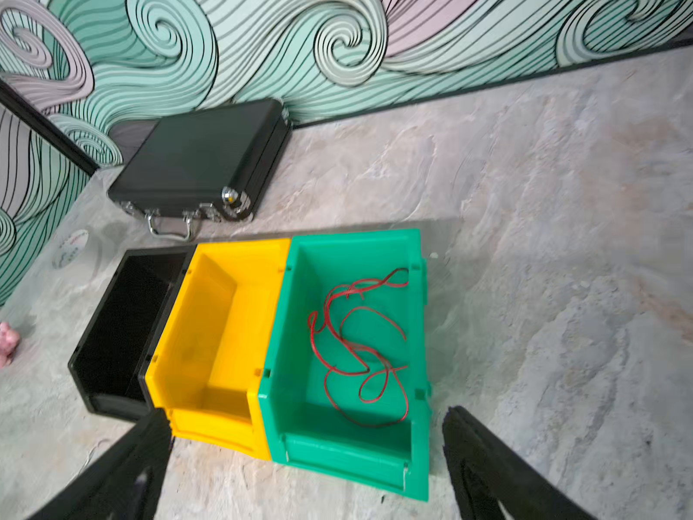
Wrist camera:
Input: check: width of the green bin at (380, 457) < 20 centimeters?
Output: Yes
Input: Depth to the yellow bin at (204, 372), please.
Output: About 32.5 centimeters
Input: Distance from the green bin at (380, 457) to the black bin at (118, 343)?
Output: About 32.4 centimeters
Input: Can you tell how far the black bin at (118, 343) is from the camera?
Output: About 35.9 centimeters
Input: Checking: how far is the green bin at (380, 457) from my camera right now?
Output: About 20.6 centimeters
